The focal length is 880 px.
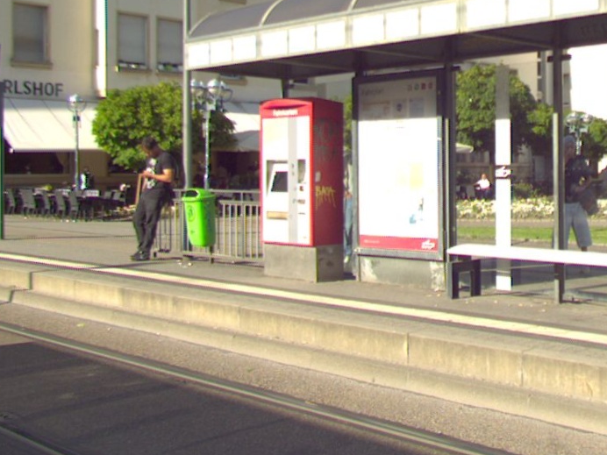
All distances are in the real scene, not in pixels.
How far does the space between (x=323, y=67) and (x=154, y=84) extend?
26.4 m

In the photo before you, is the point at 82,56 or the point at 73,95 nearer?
the point at 73,95

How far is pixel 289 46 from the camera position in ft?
26.9

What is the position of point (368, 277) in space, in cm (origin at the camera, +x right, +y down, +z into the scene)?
(72, 52, 943)

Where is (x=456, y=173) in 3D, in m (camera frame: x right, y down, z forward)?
(1.51, -0.52, 8.48)

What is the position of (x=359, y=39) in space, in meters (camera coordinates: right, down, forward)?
(0.48, -1.56, 7.43)

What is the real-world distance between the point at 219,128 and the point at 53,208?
6.11m

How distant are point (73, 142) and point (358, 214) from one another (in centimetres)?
2197

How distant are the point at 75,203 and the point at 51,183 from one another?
7.97 meters

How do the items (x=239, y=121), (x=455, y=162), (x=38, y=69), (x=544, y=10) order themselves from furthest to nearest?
(x=239, y=121), (x=38, y=69), (x=455, y=162), (x=544, y=10)

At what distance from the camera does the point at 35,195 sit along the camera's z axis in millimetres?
29709

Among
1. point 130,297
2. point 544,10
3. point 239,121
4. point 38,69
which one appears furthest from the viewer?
point 239,121

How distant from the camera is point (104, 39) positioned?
3392 centimetres

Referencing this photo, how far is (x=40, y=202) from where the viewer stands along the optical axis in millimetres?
28183

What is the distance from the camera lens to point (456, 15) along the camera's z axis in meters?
6.58

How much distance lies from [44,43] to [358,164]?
2538 cm

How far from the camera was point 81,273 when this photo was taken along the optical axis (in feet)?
34.6

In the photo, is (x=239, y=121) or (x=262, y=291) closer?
(x=262, y=291)

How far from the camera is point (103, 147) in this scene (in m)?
29.6

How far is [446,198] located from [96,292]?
3.77 metres

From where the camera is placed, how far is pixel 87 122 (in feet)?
108

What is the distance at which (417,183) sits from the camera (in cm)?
873

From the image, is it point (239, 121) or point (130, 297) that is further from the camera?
point (239, 121)
